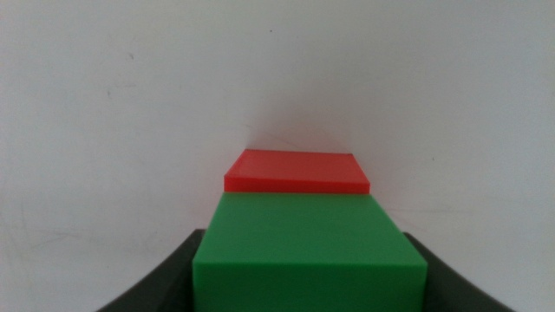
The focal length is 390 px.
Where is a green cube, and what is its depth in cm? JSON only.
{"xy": [303, 252], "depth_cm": 9.6}
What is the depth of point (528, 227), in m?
0.179
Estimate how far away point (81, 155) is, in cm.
18.3
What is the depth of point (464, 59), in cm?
16.7
